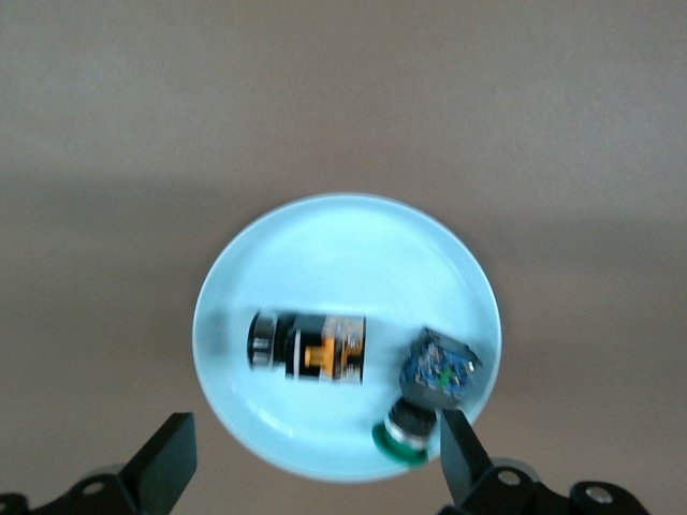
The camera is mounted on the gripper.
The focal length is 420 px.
Quick one: fingertip distance to the orange switch @ <311, 352> (m)? -> Around 0.069 meters, I'd say.
Which way should I jog the tool to line it up with the green-capped blue switch @ <428, 387>, left or right? -> The green-capped blue switch @ <428, 387>? right.
